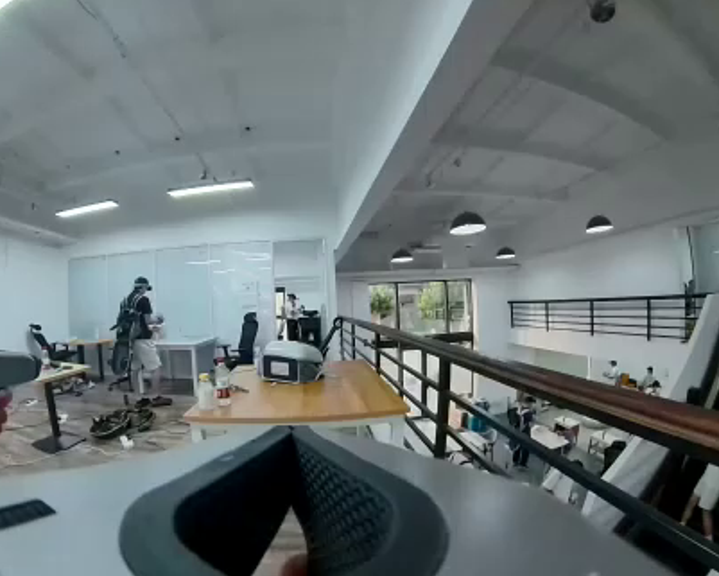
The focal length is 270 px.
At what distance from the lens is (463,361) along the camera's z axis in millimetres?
1111

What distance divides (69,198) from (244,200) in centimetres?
369.8

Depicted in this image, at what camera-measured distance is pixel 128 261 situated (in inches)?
151.22

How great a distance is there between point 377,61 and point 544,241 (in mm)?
5988

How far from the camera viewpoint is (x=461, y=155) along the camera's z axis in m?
4.09

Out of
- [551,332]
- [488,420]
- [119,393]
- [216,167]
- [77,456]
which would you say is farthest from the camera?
[551,332]

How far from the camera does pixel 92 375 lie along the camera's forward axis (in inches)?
126.46

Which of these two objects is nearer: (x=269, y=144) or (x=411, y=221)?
(x=269, y=144)

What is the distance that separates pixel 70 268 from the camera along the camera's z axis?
3544mm

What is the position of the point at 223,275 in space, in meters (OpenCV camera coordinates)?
(-2.287, -0.224, 4.191)

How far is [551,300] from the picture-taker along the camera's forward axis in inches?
245.38

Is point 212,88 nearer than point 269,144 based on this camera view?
Yes

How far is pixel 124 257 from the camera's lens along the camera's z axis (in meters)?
3.83

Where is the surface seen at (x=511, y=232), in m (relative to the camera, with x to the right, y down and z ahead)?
(3.913, -1.395, 6.708)

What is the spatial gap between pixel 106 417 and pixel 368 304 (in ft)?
20.41

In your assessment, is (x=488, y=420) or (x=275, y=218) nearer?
(x=488, y=420)

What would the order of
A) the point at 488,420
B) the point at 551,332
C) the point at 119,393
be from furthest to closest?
the point at 551,332
the point at 119,393
the point at 488,420

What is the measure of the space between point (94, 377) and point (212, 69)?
5151 millimetres

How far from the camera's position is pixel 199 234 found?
4134 millimetres

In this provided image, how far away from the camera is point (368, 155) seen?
217.0 cm

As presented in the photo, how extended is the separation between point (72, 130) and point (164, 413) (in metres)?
4.03

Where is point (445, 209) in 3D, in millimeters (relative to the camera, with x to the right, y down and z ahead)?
(1997, -1785, 6165)

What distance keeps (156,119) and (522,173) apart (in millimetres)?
5949
